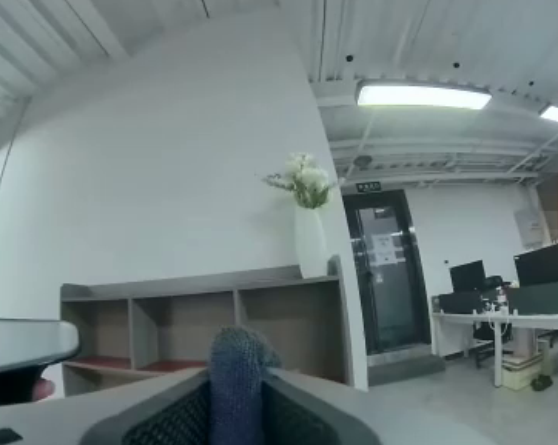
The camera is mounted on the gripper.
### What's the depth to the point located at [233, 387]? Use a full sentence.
The point located at [233, 387] has a depth from the camera of 8.1 cm.

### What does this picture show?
It shows an office-like room with a white vase of flowers on a grey shelf unit, a dark door, and desks with monitors, seen from behind a gripper.

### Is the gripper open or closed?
The gripper looks closed on a dark blue-grey, fuzzy object.

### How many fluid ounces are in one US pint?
There are 16 US fluid ounces in one US pint.

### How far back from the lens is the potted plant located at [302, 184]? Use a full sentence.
The range from the camera to the potted plant located at [302, 184] is 59.5 cm.

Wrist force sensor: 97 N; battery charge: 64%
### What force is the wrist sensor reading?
97 N

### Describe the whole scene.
A camera looks up at a white wall and a grey shelf unit topped with a white vase of pale flowers. To the right are a dark-framed glass door and desks with black monitors under bright ceiling lights. In the foreground, dark gripper fingers surround a fuzzy blue-grey object.

